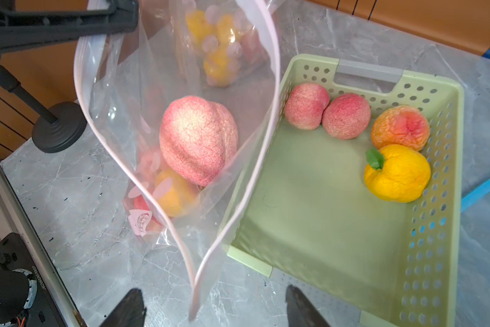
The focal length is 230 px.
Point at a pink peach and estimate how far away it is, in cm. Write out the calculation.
Pixel: (197, 138)
Endpoints: (177, 172), (217, 103)
Apparent size = √((217 - 177)² + (172 - 103)²) = 80 px
Physical size ≈ 5.6 cm
Distance = focal length × physical size / apparent size = 230 × 5.6 / 80 = 16.1 cm
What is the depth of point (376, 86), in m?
0.33
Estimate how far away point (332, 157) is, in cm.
35.7
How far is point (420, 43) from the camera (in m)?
0.43
